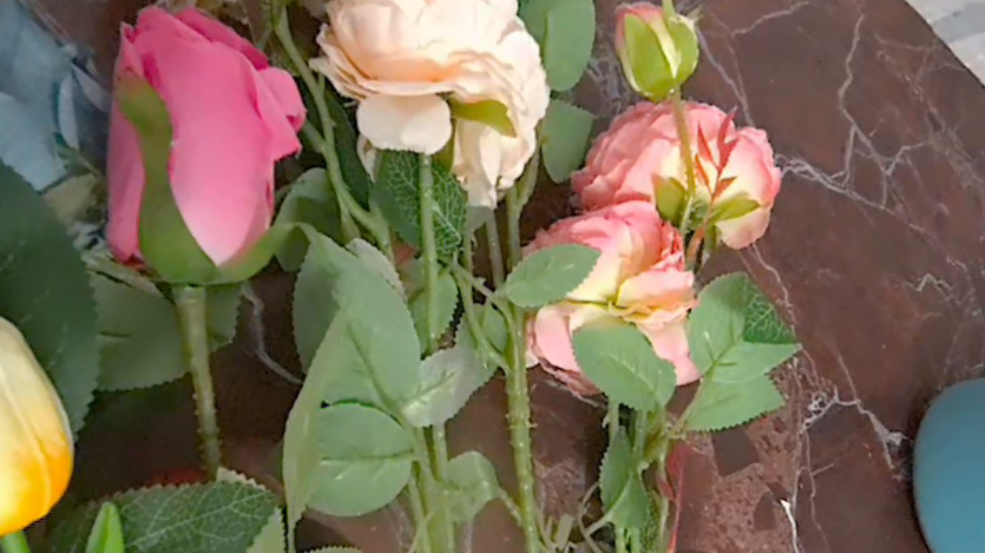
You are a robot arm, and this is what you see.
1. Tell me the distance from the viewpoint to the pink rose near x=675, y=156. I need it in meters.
0.334 m.
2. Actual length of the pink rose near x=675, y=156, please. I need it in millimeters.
69 mm.
